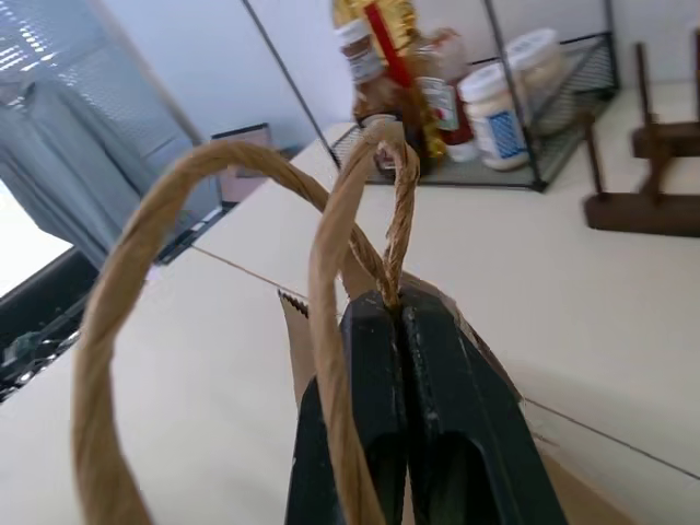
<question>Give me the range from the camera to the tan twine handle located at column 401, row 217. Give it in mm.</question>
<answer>The camera is 93 mm from the tan twine handle located at column 401, row 217.</answer>
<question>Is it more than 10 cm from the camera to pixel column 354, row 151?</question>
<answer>nope</answer>
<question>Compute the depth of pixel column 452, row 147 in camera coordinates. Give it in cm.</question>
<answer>Roughly 50.3 cm.</answer>
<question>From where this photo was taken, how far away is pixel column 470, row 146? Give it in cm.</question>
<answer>49.0 cm from the camera.</answer>
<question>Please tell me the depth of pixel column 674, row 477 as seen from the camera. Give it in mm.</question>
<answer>Looks like 196 mm.</answer>
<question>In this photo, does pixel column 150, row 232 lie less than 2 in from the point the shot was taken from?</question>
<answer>nope</answer>
